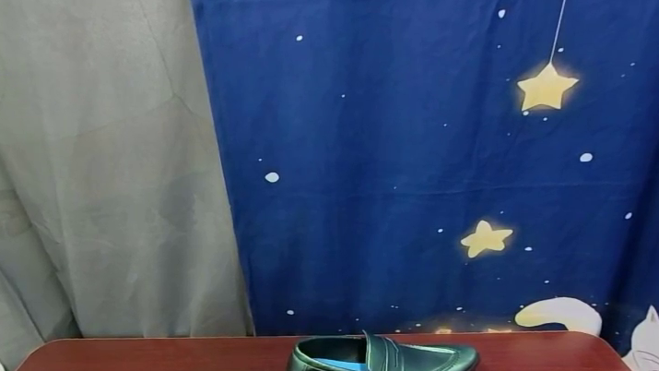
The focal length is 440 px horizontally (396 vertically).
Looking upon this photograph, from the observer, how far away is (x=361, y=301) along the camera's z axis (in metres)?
0.706

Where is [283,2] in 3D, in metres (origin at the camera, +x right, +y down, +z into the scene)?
(-0.052, -0.224, 0.522)

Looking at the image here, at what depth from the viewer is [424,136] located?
0.595 metres

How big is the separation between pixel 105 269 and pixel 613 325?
847 mm

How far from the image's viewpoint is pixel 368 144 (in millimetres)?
591

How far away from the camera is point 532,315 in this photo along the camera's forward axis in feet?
2.386

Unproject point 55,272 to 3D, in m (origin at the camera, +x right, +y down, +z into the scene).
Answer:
(-0.501, 0.175, 0.766)

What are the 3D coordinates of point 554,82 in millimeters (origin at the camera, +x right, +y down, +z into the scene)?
(281, -140, 577)

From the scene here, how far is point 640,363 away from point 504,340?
0.190 m

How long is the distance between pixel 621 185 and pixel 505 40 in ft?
0.967

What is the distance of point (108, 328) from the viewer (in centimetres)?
73.4

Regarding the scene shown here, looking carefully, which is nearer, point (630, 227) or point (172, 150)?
point (172, 150)

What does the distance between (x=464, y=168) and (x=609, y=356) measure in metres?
0.435

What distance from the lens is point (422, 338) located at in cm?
72.9

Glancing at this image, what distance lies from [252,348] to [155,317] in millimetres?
177

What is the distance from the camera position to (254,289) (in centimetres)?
68.9

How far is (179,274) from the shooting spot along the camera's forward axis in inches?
26.88

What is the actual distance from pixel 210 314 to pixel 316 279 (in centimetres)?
20.0

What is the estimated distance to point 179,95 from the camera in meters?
0.575
